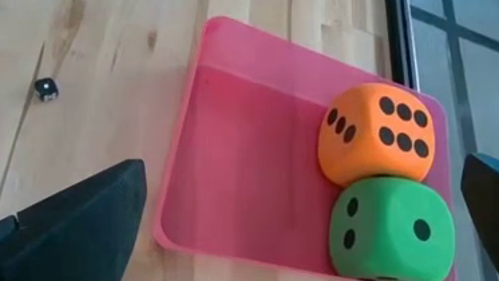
Can you see if the orange die seen at (377,137) is left of the fingertips? Yes or no?
no
gripper to the green die seen at (392,222): go left or go right?
right
Lateral offset direction of the pink tray seen at (246,196) relative to the TCP: left or right?
left
Tell me how much farther the gripper must advance to line up with the green die seen at (392,222). (in cm)
19.0cm
Given the gripper's current pointing direction, how far ahead of the fingertips is the pink tray seen at (246,196)? (in cm)
23.5cm
